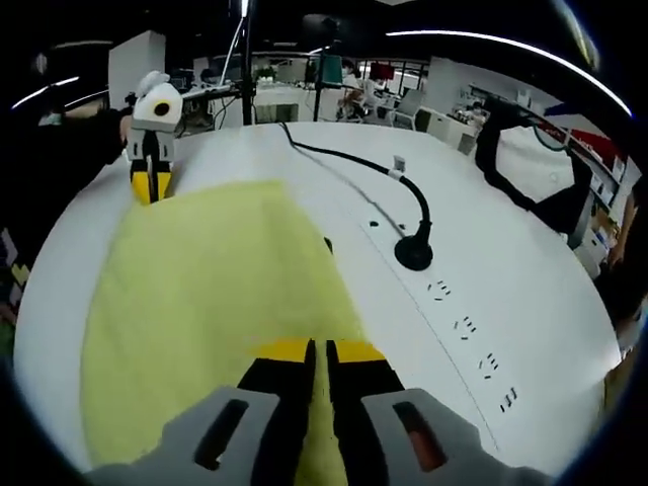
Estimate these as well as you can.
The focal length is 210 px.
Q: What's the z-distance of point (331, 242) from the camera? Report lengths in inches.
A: Somewhere near 7.6 inches.
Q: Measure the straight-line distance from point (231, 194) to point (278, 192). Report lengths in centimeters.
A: ~5.5 centimeters
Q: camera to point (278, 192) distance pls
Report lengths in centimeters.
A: That's 23.6 centimeters.
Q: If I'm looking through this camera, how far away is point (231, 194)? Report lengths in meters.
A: 0.221 meters.
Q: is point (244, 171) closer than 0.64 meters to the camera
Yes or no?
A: yes
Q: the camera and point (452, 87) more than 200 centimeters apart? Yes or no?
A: yes
